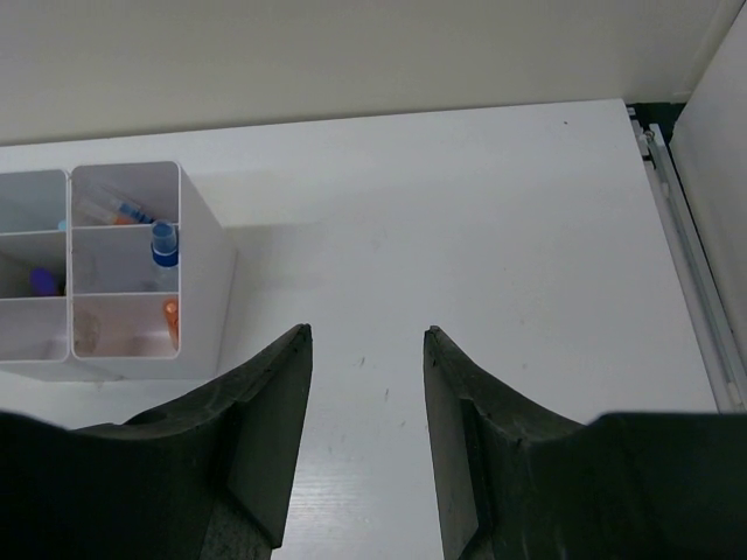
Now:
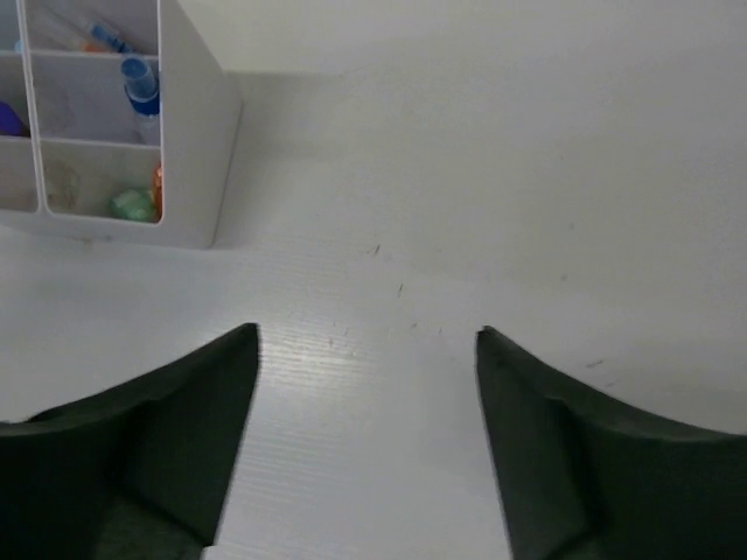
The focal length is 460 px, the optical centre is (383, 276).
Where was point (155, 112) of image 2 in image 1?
[174, 263]
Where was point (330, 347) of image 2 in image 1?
[330, 453]
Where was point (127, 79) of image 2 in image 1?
[156, 239]
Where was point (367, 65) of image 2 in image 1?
[339, 212]
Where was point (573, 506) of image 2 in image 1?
on the gripper
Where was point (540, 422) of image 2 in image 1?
on the gripper
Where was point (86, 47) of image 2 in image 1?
[116, 220]
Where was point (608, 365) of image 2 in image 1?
hidden
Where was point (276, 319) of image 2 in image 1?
hidden
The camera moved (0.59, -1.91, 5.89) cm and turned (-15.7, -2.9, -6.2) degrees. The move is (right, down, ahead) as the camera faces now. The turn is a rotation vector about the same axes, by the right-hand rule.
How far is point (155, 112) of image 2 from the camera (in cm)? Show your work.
Match in image 1: (174, 263)
Lens distortion: small
Corrected for the turn = (174, 263) rotated by (15.7, 2.9, 6.2) degrees = (201, 112)
Disparity in x = 201 - 155 = 46 px
Pixels from centre = 201 - 383 = -182 px
Depth = (focal length × move right - pixels from centre × move ahead) / disparity = (460 × 0.59 - (-182) × 5.89) / 46 = (271.4 - (-1071.98)) / 46 = 1343.38 / 46 = 29.2 cm
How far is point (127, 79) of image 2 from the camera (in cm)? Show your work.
Match in image 1: (156, 239)
Lens distortion: small
Corrected for the turn = (156, 239) rotated by (15.7, 2.9, 6.2) degrees = (182, 84)
Disparity in x = 182 - 127 = 55 px
Pixels from centre = 182 - 383 = -201 px
Depth = (focal length × move right - pixels from centre × move ahead) / disparity = (460 × 0.59 - (-201) × 5.89) / 55 = (271.4 - (-1183.89)) / 55 = 1455.29 / 55 = 26.5 cm
